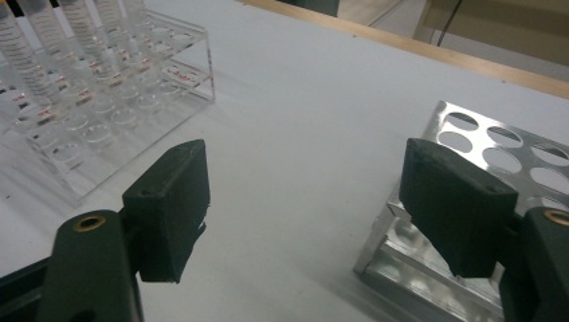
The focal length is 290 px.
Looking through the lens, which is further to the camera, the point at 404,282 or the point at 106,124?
the point at 106,124

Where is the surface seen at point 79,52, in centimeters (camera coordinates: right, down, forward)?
(-15.2, -8.0, 21.5)

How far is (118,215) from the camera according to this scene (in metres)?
0.071

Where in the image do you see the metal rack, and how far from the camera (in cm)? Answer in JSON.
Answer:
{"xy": [525, 180], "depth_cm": 14.3}

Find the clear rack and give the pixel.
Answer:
(114, 101)

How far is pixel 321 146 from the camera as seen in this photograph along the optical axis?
26.0 cm

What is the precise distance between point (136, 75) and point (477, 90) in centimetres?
36.0

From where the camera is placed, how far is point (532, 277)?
0.207 feet

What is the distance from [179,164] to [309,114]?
22.1cm

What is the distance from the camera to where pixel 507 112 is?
0.315 meters

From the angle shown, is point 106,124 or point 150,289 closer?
point 150,289

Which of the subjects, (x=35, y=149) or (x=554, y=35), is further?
(x=554, y=35)

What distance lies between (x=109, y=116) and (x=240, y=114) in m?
0.112

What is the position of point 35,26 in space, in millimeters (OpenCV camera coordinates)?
(-165, -89, 192)

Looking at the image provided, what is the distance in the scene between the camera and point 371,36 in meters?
0.474

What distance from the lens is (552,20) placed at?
1123mm

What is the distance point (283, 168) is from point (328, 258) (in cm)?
8.2

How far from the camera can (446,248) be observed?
0.081 metres

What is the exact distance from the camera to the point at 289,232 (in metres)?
0.199
